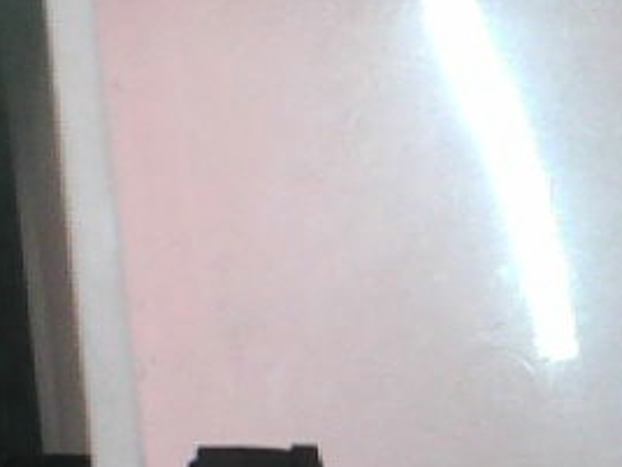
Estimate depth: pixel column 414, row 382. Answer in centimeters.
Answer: ~20.1 cm.
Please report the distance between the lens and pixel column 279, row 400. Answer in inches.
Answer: ~7.8 in.
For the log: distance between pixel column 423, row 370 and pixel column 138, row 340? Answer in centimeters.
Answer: ~4.9 cm.
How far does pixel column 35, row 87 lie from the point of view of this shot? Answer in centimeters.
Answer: ~24.2 cm.
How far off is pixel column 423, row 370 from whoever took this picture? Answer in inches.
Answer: ~7.9 in.
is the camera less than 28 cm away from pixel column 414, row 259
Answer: Yes.
